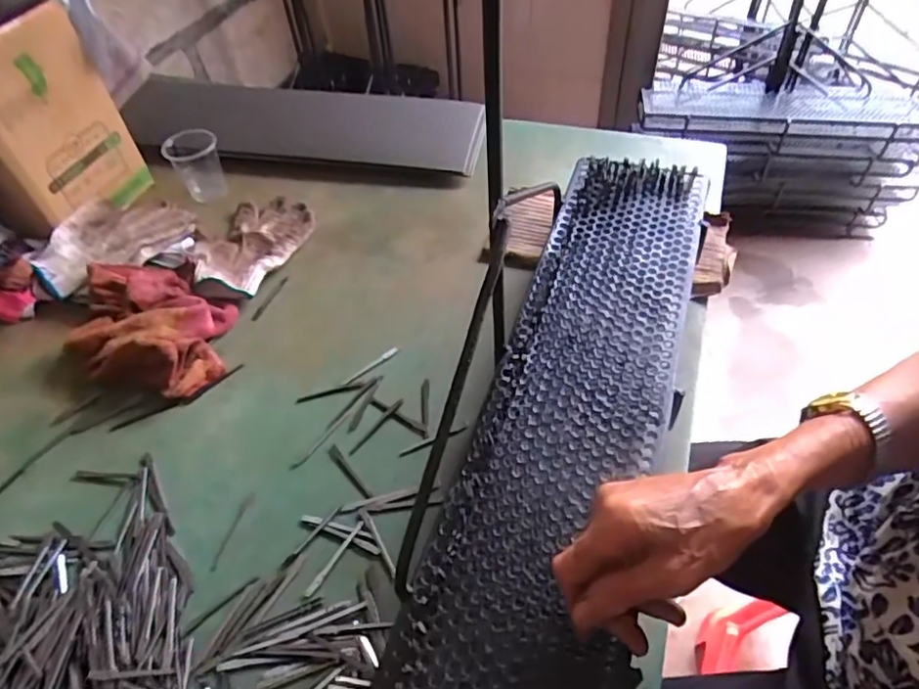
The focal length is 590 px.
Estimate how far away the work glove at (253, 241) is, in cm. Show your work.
Endpoints: (291, 200), (200, 294)
Real span: about 16.1 cm
Span in the image = sqrt((291 - 200)^2 + (294 - 200)^2) = 131 px
Depth = focal length * real span / span in the image = 590 * 16.1 / 131 = 72.5 cm
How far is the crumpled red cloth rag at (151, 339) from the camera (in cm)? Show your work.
Endpoints: (68, 334), (224, 373)
Real span: about 17.2 cm
Span in the image = sqrt((224 - 68)^2 + (373 - 334)^2) = 161 px
Depth = focal length * real span / span in the image = 590 * 17.2 / 161 = 63.0 cm
